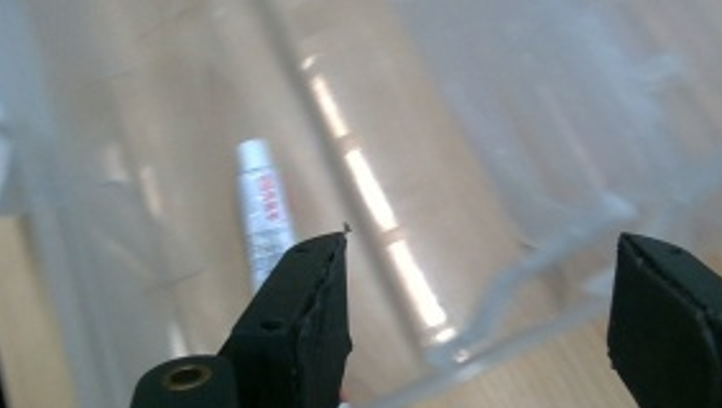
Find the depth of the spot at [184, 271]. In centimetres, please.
around 26.5 centimetres
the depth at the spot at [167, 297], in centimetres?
around 26.0 centimetres
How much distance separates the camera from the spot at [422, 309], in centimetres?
around 25.6 centimetres
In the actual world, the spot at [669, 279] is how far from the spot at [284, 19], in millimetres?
around 287 millimetres
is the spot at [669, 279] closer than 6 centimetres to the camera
no
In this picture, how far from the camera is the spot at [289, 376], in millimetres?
around 72 millimetres
